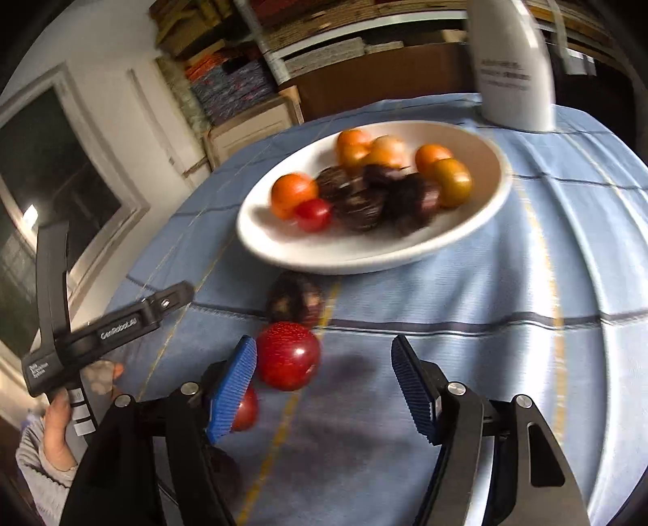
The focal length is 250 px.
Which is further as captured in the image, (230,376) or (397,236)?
(397,236)

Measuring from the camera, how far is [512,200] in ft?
0.544

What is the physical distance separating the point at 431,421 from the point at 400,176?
6.46 inches

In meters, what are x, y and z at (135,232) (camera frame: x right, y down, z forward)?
(-0.966, -0.221, 0.986)

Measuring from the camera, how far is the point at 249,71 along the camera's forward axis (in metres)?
0.976

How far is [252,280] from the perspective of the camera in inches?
8.60

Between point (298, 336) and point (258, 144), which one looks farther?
point (258, 144)

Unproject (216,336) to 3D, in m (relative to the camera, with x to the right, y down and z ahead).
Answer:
(-0.090, 0.050, 0.189)

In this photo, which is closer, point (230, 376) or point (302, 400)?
point (230, 376)

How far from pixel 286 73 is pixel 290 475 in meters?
1.415

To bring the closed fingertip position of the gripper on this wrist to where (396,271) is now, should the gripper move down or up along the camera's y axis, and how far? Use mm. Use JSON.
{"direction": "up", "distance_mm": 40}

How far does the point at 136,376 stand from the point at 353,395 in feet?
0.760

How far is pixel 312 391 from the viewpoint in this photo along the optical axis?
0.436 ft

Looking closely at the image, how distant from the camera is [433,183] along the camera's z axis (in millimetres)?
148

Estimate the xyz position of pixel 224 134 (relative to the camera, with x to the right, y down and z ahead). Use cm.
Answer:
(-57.2, -80.2, 116.9)

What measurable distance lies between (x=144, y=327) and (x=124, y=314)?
0.053 feet

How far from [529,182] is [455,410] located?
0.772 feet

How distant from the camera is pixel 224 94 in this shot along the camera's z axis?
110.5cm

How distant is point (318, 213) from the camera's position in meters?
0.193

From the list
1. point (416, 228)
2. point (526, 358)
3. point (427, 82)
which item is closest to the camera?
point (526, 358)

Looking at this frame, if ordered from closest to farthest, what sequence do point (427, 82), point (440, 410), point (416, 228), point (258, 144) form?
point (440, 410)
point (416, 228)
point (258, 144)
point (427, 82)

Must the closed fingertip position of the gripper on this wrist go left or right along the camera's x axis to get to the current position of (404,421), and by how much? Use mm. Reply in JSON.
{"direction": "right", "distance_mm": 38}

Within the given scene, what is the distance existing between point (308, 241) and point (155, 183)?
1339 mm

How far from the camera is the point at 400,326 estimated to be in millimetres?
140

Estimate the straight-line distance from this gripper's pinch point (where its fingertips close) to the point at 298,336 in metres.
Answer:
0.016

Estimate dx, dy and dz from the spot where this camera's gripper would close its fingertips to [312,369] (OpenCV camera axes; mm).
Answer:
(-8, 15, 0)

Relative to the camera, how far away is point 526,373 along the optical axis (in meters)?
0.088
